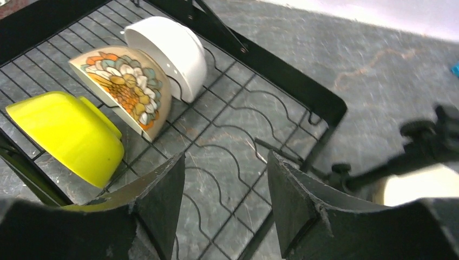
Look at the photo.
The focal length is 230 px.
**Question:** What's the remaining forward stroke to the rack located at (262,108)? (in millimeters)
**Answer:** 162 mm.

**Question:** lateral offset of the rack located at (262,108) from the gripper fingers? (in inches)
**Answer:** Right by 2.0 in.

